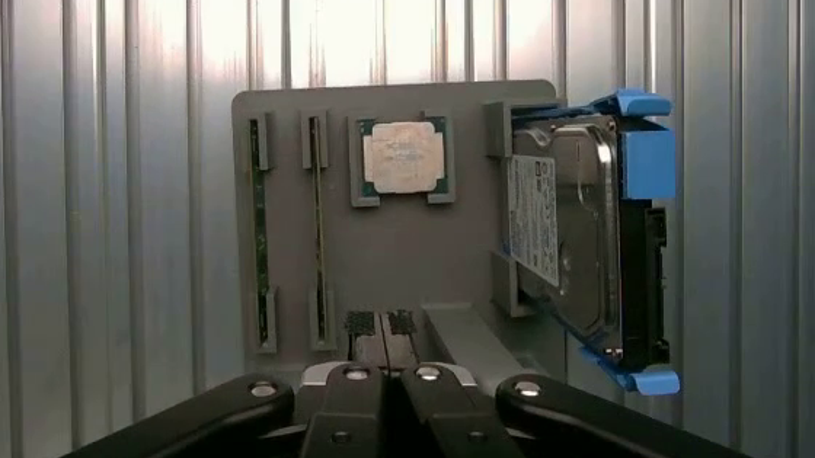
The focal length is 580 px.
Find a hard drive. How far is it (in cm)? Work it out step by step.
Position in the image: (584, 244)
Opposite edges: (582, 117), (589, 349)
Apparent size = √((589 − 582)² + (349 − 117)²) = 232 px
True size ≈ 10.0 cm
Depth = focal length × true size / apparent size = 580 × 10.0 / 232 = 25.0 cm
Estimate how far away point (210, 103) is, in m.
0.368
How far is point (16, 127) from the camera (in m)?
0.365
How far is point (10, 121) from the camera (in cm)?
36.9
